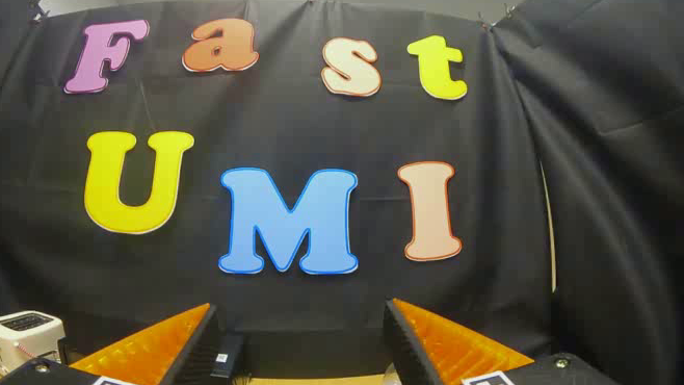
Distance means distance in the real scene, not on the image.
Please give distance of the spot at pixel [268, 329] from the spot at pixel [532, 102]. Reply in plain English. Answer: The Euclidean distance from the spot at pixel [268, 329] to the spot at pixel [532, 102] measures 107.2 centimetres.
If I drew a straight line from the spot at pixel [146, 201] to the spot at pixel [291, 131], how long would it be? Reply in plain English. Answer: The actual distance between the spot at pixel [146, 201] and the spot at pixel [291, 131] is close to 42.3 centimetres.
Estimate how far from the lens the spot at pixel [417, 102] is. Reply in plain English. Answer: The estimated depth of the spot at pixel [417, 102] from the camera is 91.9 centimetres.
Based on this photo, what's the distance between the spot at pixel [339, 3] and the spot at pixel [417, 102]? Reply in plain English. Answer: The straight-line distance between the spot at pixel [339, 3] and the spot at pixel [417, 102] is 51.1 centimetres.
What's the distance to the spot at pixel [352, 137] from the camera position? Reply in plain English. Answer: The spot at pixel [352, 137] sits 85.3 centimetres from the camera.
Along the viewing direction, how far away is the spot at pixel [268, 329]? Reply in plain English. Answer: In this image, the depth of the spot at pixel [268, 329] is roughly 71.5 centimetres.
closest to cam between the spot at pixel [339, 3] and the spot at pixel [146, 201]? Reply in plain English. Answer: Comparing how far the spot at pixel [339, 3] and the spot at pixel [146, 201] are from the camera, the nearer is the spot at pixel [146, 201].
